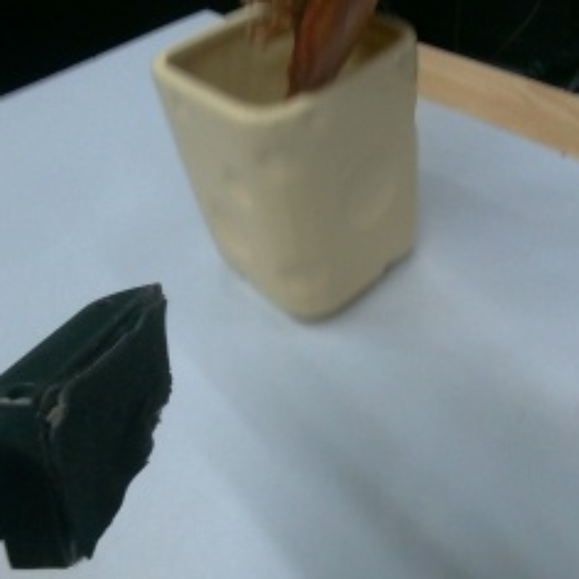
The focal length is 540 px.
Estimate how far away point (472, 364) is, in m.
0.225
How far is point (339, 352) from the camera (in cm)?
23.7
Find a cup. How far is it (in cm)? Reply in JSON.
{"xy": [300, 175], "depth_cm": 18.6}
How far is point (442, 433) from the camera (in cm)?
20.6
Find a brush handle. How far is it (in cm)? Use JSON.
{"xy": [320, 28], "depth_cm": 15.8}
